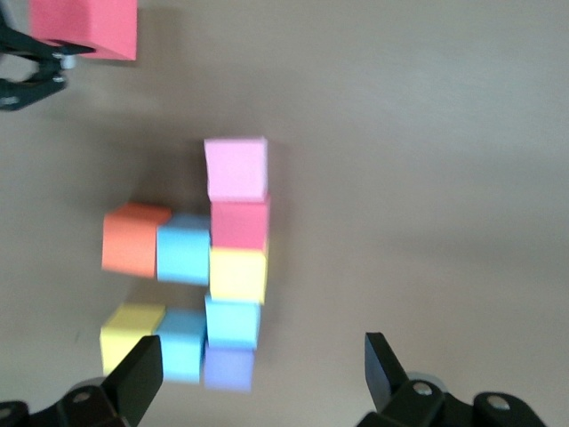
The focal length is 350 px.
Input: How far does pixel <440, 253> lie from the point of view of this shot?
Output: 45.7 cm.
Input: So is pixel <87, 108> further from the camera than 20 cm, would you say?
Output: Yep.
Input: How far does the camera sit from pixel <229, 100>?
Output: 40.7 cm.
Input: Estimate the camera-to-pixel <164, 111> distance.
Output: 41.2 cm.
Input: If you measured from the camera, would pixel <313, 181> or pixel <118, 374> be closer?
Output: Pixel <118, 374>.
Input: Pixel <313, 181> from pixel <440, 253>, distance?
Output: 19.7 cm.
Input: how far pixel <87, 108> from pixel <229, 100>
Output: 17.5 cm.
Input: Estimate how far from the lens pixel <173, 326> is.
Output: 44.8 cm.
